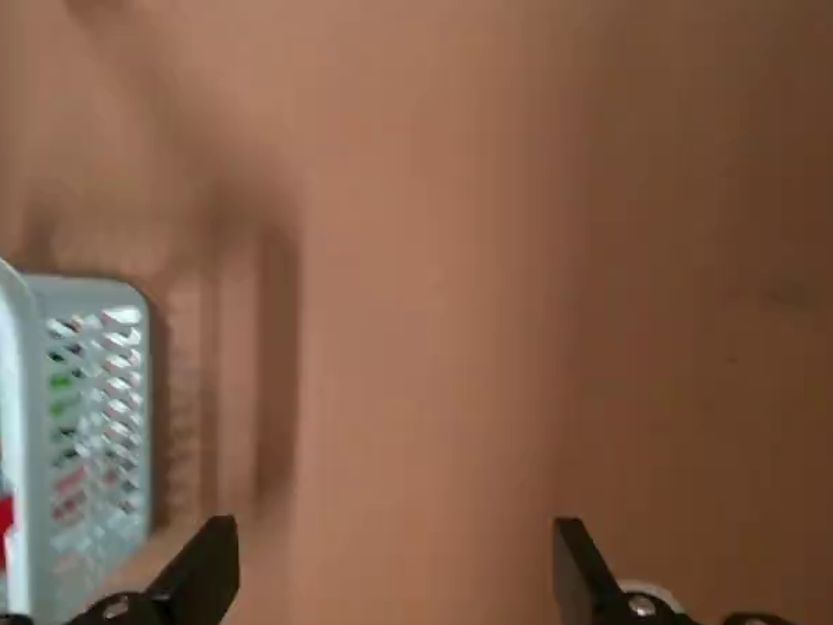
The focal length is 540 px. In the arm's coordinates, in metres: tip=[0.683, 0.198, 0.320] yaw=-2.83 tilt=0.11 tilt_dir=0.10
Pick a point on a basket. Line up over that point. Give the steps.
Basket: at (81, 442)
Going straight down, the gripper lands at: (459, 364)
Gap right in the image ≈ -0.243 m
Gap up in the image ≈ -0.034 m
Image right, in the arm's axes = (cos(yaw), sin(yaw)) = (cos(-2.83), sin(-2.83)) = (-0.952, -0.307)
Image up, in the arm's axes = (-sin(yaw), cos(yaw)) = (0.307, -0.952)
Move = gap right * image right + gap up * image up = -0.243 * (-0.952, -0.307) + (-0.034) * (0.307, -0.952) = (0.221, 0.107) m
Goal = tip + move = (0.683, 0.198) + (0.221, 0.107) = (0.904, 0.305) m
Distance to move = sqrt(0.221^2 + 0.107^2) = 0.246 m
Lined up to begin with (within 0.02 m)? 0.246 >= 0.02, so no
